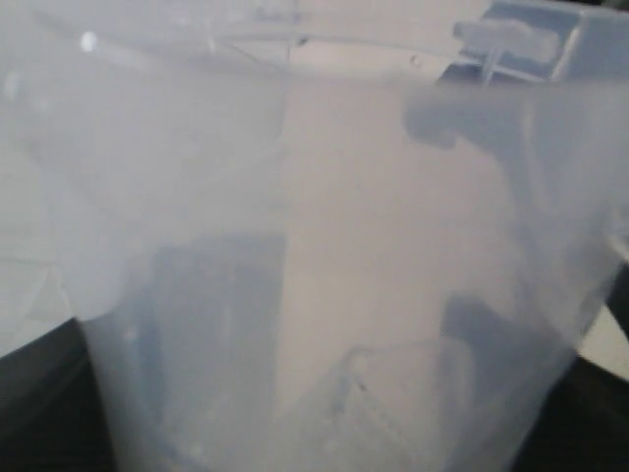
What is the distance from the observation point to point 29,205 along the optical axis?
0.41 metres

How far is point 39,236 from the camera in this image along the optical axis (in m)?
0.40

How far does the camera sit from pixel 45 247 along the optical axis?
1.319ft

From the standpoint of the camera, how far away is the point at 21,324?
1.192 ft

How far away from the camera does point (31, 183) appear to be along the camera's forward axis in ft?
1.39
